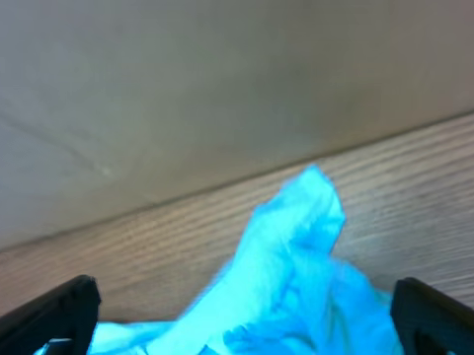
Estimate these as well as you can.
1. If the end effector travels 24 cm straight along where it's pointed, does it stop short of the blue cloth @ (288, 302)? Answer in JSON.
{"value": false}
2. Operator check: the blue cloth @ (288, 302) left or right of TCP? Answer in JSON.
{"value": "right"}
